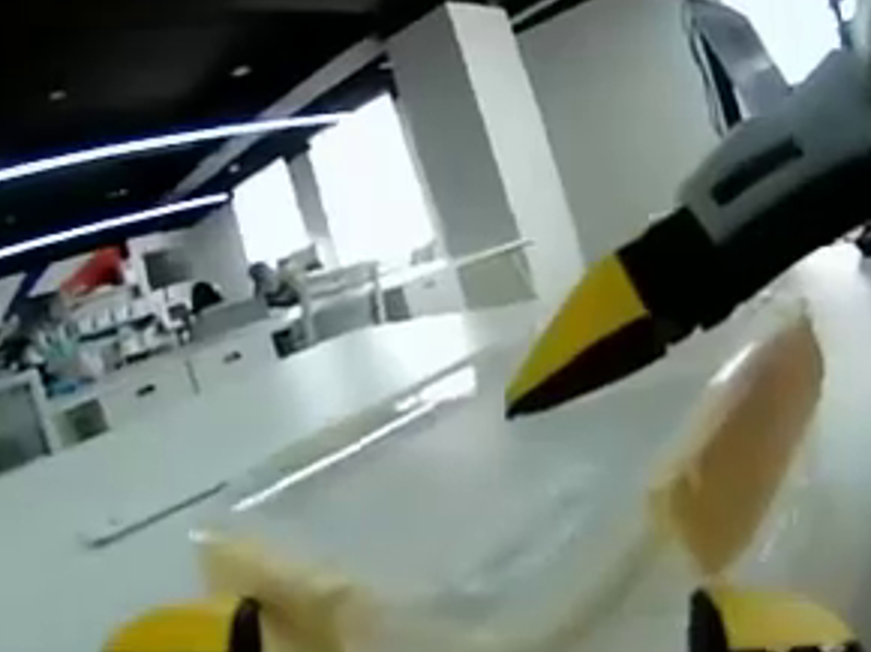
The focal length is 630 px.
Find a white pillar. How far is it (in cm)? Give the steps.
Position in the image: (467, 100)
Edges: (420, 177), (543, 138)
Span in the image = sqrt((543 - 420)^2 + (177 - 138)^2) = 129 px
Physical span ≈ 103.1 cm
Depth = focal length * physical span / span in the image = 630 * 103.1 / 129 = 503.5 cm
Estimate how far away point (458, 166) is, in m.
4.81
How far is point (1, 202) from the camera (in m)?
4.83
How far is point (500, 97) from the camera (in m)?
4.73
